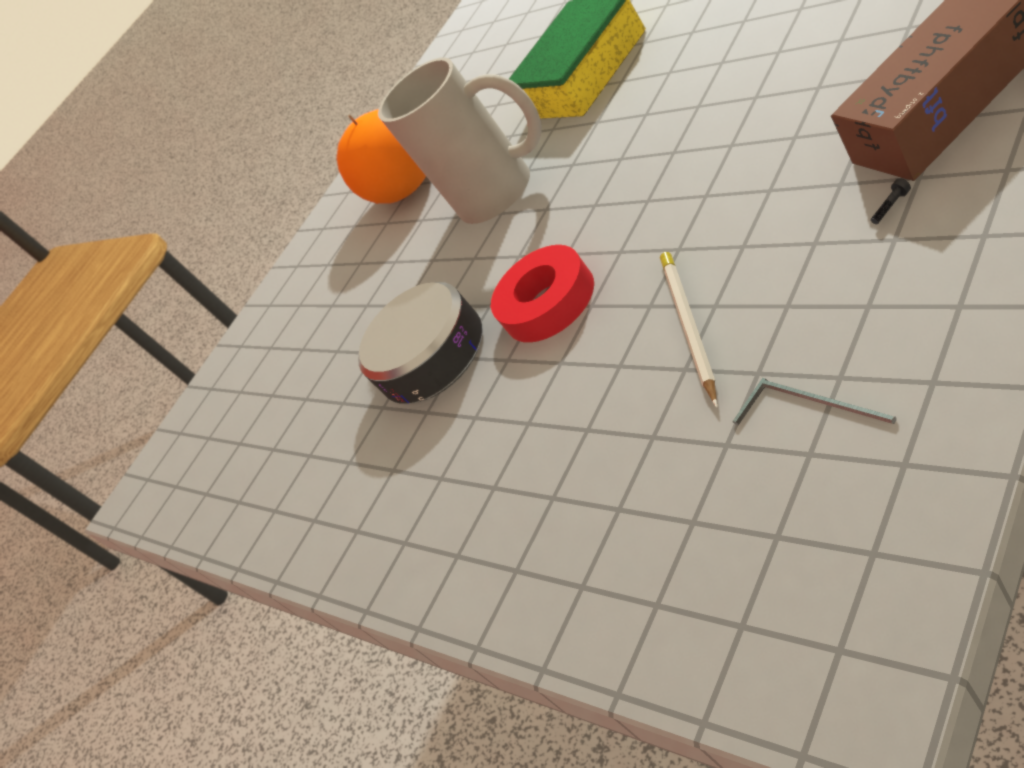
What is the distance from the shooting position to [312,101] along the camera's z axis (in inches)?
117.00

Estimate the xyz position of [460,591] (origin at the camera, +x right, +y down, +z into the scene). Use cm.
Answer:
(-2.8, 11.3, 56.0)

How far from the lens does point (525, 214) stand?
2.503 feet

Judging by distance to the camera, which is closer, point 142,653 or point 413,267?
point 413,267

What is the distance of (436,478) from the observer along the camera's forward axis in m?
0.631

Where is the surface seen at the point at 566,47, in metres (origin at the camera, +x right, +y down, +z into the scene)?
(0.043, -0.264, 0.808)

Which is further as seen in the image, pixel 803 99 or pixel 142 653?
pixel 142 653

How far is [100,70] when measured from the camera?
4803 mm

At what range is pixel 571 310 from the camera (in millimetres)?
647

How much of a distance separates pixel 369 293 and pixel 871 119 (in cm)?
41.2

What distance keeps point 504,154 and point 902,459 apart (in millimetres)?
412

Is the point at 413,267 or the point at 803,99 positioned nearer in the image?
the point at 803,99

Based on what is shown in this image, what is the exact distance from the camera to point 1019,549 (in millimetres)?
423

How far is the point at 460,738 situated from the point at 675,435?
85.2 cm

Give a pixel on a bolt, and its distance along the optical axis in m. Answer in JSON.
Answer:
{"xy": [896, 192], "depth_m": 0.555}

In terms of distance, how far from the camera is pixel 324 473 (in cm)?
69.9

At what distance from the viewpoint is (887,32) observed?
65.8 cm

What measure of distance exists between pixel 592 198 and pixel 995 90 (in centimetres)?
26.6
